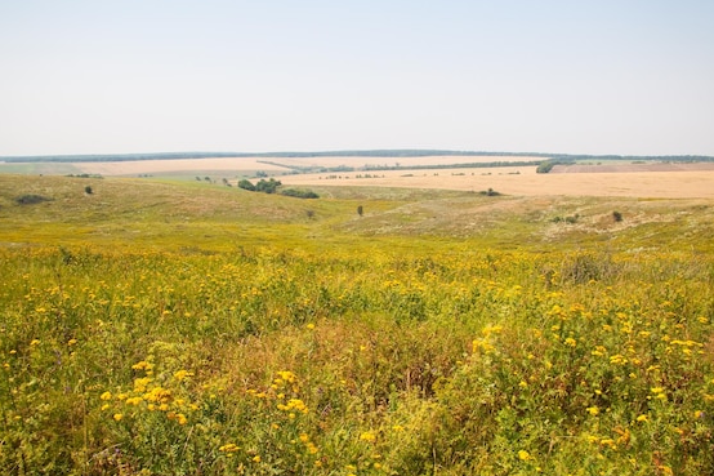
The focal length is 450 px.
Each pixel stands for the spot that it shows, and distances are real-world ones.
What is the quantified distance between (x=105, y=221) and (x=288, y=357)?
82.7 meters

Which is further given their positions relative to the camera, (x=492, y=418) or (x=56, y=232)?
(x=56, y=232)

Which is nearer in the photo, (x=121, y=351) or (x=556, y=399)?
(x=556, y=399)

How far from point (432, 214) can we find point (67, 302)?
73.8 metres

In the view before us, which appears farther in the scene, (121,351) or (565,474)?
(121,351)

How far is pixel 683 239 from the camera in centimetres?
4472

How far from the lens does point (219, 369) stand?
657 cm

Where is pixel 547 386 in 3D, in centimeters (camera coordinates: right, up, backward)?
(244, -191, -582)

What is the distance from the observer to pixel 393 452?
4.08 metres

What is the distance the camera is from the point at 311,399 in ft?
18.2

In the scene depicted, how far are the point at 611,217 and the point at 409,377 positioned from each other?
2439 inches

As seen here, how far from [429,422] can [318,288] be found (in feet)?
19.0

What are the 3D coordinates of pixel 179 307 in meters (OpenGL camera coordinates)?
(-3.72, -1.47, -9.21)

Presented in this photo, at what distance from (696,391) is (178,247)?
1977 inches

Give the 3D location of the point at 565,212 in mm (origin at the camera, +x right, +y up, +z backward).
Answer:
(30711, 3747, -67368)

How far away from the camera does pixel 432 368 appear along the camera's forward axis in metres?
6.66

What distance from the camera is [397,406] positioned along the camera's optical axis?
5.47 m

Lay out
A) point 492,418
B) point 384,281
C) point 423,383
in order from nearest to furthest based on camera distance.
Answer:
point 492,418 < point 423,383 < point 384,281

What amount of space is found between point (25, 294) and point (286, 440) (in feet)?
28.8

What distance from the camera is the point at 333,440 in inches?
186

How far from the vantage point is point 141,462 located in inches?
163

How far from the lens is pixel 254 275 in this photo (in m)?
12.1

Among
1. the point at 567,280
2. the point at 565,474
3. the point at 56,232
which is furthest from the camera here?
the point at 56,232
